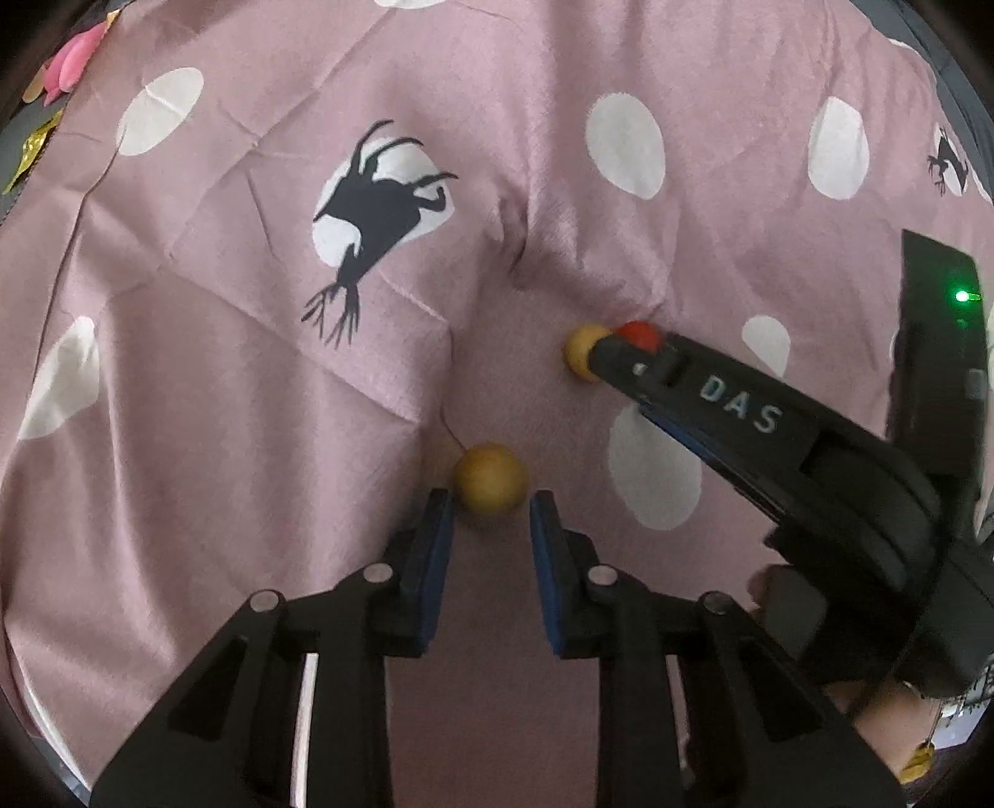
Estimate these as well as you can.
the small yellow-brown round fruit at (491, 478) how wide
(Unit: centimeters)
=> about 2.4cm
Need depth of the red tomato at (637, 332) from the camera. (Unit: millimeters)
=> about 178mm
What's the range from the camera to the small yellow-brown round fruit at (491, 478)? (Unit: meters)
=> about 0.119m
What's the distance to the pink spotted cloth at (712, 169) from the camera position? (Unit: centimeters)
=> about 18.4cm
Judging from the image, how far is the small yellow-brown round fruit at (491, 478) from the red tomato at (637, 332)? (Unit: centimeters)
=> about 11.0cm
